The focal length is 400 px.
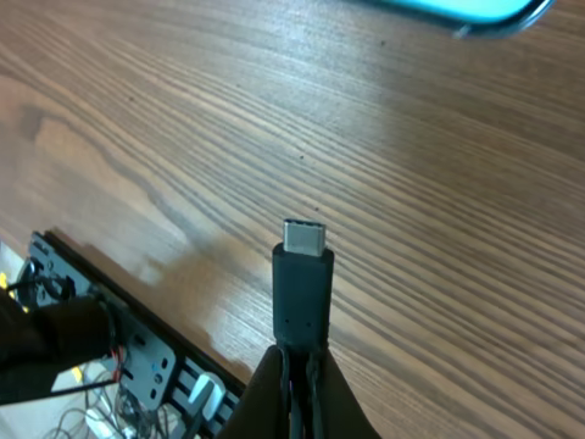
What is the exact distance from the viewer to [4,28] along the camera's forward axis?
0.493 meters

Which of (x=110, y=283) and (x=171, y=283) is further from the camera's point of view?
(x=110, y=283)

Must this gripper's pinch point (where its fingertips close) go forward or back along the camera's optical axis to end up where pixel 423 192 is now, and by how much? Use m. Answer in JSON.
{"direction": "forward", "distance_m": 0.180}

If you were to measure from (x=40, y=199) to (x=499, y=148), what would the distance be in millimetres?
489

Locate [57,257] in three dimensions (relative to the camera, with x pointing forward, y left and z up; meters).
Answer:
(0.422, 0.249, -0.041)

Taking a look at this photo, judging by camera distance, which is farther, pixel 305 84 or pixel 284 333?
pixel 305 84

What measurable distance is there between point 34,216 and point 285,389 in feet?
1.688

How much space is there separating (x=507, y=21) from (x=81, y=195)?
0.431m

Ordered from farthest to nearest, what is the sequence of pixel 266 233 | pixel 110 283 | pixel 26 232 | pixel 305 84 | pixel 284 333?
pixel 26 232 > pixel 110 283 > pixel 266 233 > pixel 305 84 > pixel 284 333

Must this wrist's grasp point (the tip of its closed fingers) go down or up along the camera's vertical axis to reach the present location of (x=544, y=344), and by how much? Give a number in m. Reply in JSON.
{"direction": "down", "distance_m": 0.044}

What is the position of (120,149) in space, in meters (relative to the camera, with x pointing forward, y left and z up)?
(0.409, 0.177, 0.072)

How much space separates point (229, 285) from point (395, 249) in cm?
15.2

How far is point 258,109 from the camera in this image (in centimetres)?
33.2

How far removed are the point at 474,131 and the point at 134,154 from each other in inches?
12.32

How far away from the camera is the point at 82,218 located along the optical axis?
44.2 cm

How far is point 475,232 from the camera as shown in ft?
0.852

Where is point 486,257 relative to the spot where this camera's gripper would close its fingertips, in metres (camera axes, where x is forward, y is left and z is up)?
(0.163, -0.127, 0.009)

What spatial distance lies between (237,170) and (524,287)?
23.5 centimetres

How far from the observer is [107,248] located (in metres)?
0.424

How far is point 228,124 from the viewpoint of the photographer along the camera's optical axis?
346 millimetres

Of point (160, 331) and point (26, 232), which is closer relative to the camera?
point (160, 331)

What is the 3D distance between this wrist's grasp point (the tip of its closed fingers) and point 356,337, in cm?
21.9

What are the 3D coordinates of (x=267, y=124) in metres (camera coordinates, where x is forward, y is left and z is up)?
(0.328, 0.020, 0.078)

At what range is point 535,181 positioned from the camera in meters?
0.243

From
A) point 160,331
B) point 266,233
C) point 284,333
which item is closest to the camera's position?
point 284,333

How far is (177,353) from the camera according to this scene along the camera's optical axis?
351mm

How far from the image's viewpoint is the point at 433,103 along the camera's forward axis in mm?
269
